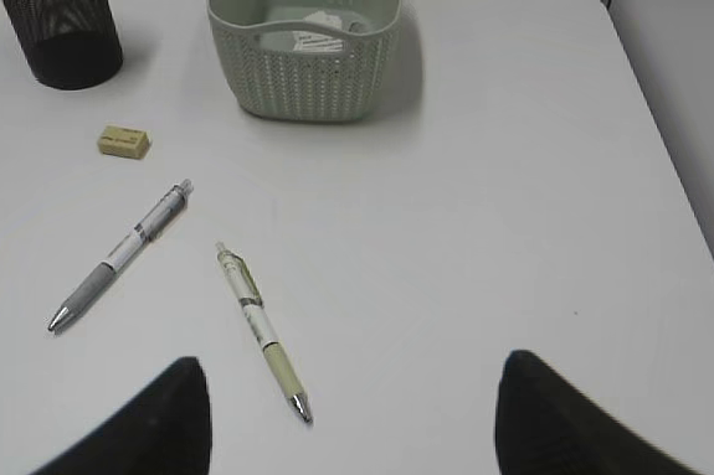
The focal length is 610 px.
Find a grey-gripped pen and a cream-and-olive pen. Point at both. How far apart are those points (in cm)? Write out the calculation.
Grey-gripped pen: at (117, 256), depth ≈ 40.8 cm
Cream-and-olive pen: at (261, 331), depth ≈ 37.9 cm
Gap across the image ≈ 11.1 cm
Depth gap = 40.8 − 37.9 = 2.9 cm
Total distance = √(gap across the image² + depth gap²) = √(11.1² + 2.9²) = 11.5 cm
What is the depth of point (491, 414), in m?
0.363
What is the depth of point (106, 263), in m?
0.403
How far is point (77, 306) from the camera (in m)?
0.385
